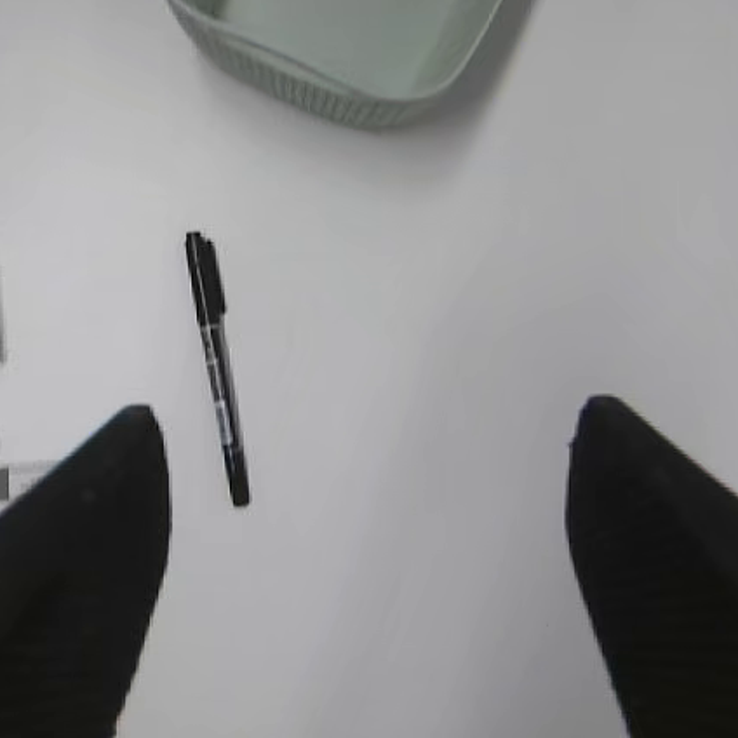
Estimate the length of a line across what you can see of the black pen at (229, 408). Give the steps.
Actual span ~ 13.4 cm
Edges: (197, 234), (247, 504)
Apparent span = sqrt((247 - 197)**2 + (504 - 234)**2) = 275 px
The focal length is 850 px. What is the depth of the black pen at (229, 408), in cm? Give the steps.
Depth = focal length * actual span / apparent span = 850 * 13.4 / 275 = 41.4 cm
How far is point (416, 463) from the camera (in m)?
0.434
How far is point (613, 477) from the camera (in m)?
0.103
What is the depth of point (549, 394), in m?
0.448
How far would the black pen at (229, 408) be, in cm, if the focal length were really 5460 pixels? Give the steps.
Depth = focal length * actual span / apparent span = 5460 * 13.4 / 275 = 266.1 cm
